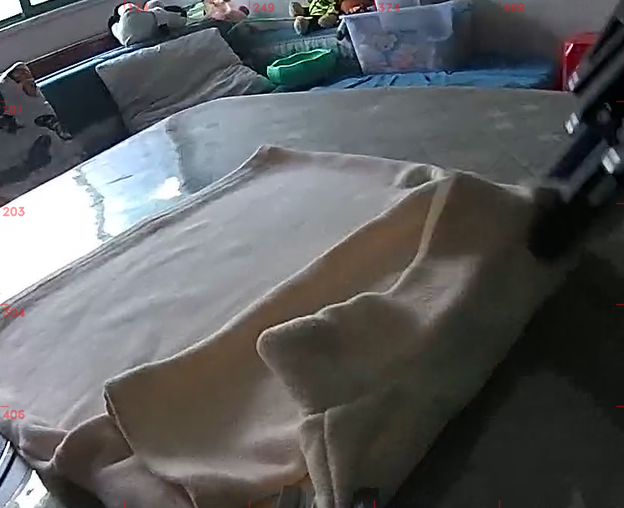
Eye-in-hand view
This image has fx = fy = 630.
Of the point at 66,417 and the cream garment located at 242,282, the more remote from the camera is the cream garment located at 242,282.
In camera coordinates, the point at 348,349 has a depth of 176 mm.
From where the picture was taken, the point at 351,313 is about 181 mm away.
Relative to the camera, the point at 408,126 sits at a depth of 508 mm.
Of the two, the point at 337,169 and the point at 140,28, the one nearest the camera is the point at 337,169.
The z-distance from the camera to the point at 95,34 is 2944 mm.
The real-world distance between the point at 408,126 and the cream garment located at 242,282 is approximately 262 mm.
